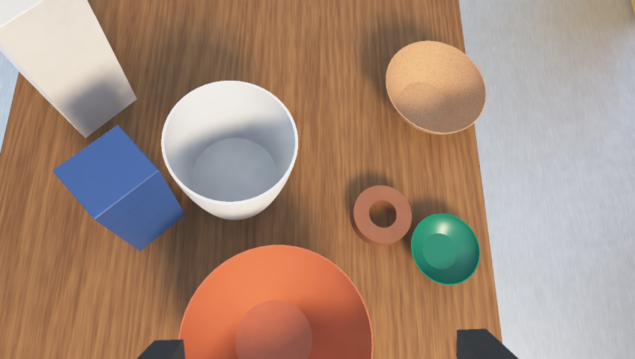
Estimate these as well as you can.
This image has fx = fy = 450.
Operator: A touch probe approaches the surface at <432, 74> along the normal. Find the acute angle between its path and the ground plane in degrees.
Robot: 39
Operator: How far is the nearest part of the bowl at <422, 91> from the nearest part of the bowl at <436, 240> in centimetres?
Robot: 9.1
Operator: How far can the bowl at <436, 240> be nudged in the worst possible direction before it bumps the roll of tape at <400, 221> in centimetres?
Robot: 0.6
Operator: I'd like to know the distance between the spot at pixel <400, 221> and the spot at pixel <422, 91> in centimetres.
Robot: 18.1
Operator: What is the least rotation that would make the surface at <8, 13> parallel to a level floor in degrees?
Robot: 0
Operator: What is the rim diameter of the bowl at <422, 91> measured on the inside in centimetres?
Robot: 12.1
